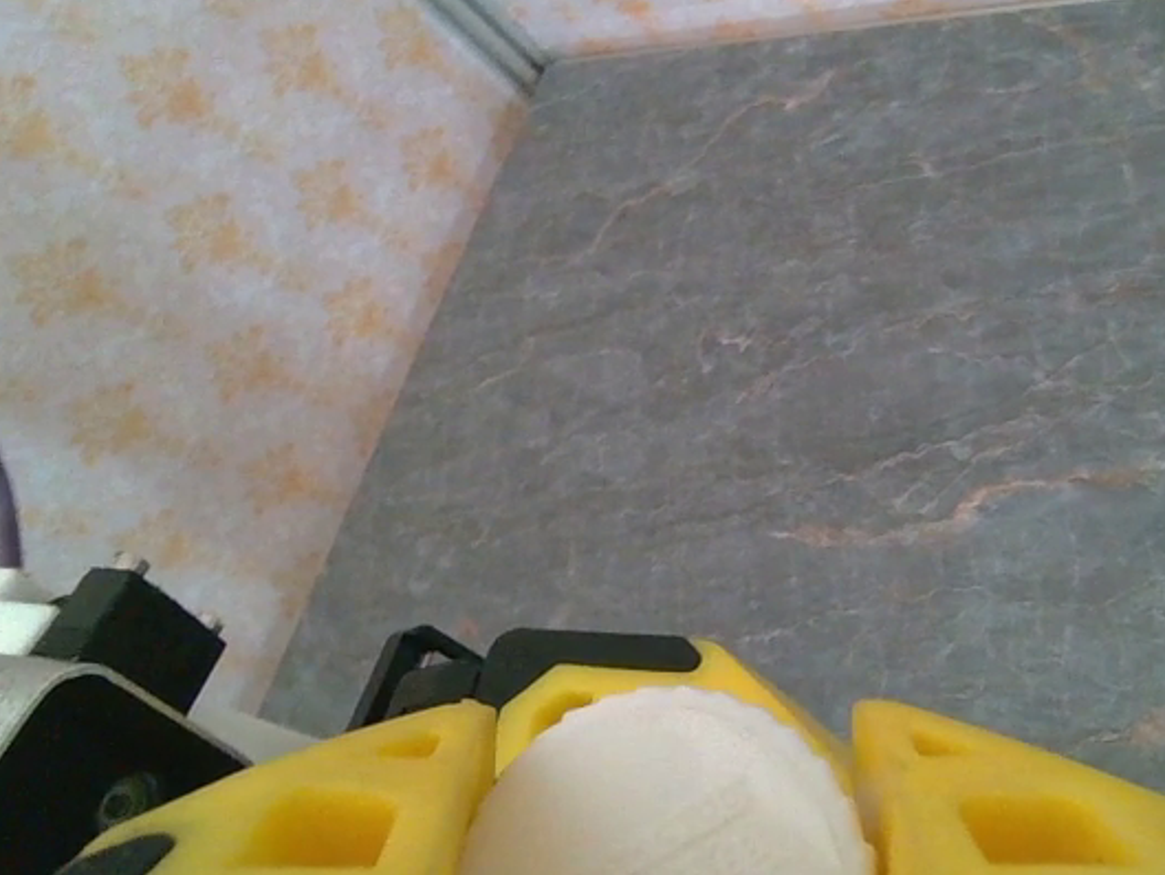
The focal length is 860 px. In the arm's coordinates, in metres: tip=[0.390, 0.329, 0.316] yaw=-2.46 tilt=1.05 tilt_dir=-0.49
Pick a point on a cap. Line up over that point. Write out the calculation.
Cap: pixel (668, 781)
Spot straight below the gripper: (684, 742)
Error right in the image ≈ 0.004 m
Error up in the image ≈ -0.005 m
Image right, in the arm's axes = (cos(yaw), sin(yaw)) = (cos(-2.46), sin(-2.46)) = (-0.777, -0.630)
Image up, in the arm's axes = (-sin(yaw), cos(yaw)) = (0.630, -0.777)
Move = error right * image right + error up * image up = 0.004 * (-0.777, -0.630) + (-0.005) * (0.630, -0.777) = (-0.006, 0.001) m
Goal = tip + move = (0.390, 0.329) + (-0.006, 0.001) = (0.384, 0.330) m
Length of the move = sqrt((-0.006)^2 + 0.001^2) = 0.006 m
Lined up before the move (within 0.02 m)? 0.006 < 0.02, so yes
